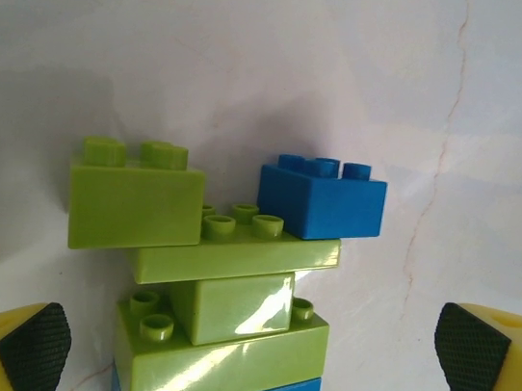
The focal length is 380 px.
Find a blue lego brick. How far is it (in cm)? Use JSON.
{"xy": [319, 205], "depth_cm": 11.2}
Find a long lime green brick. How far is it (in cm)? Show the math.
Location: (143, 200)
Opposite edges: (70, 192), (202, 196)
Size in pixels = √((202 − 70)² + (196 − 192)²) = 132 px
Actual size ≈ 3.0 cm
Distance from the camera = focal length × actual size / size in pixels = 380 × 3.0 / 132 = 8.6 cm
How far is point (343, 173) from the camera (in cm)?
12.5
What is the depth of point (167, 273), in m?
0.095
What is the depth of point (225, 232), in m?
0.104
